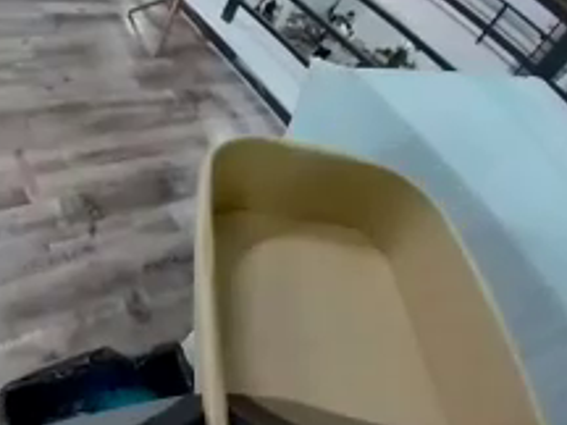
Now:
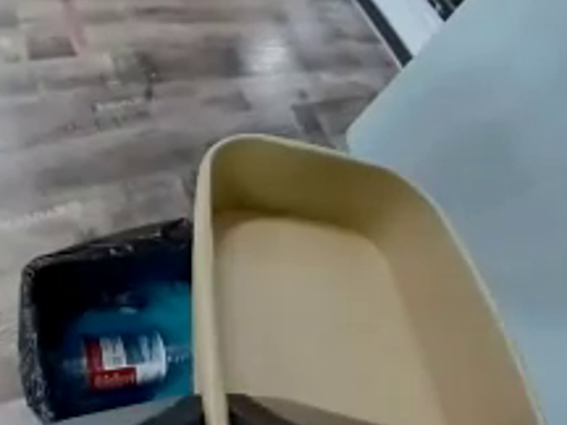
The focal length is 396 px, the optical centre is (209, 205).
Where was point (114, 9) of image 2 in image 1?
[60, 157]
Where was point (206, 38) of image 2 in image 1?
[139, 172]
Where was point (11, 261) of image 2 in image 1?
out of view
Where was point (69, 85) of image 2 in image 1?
[26, 230]
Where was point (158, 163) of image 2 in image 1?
[104, 290]
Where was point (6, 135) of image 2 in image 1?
out of view
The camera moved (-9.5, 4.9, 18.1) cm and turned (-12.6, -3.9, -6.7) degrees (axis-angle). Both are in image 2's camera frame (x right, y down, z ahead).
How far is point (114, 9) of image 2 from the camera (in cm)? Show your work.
Match in image 1: (60, 157)
Lens distortion: too large to triangulate
Depth by eye ~ 87.8 cm
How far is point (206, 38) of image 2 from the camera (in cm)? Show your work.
Match in image 1: (139, 172)
Lens distortion: too large to triangulate
Depth by eye ~ 95.1 cm
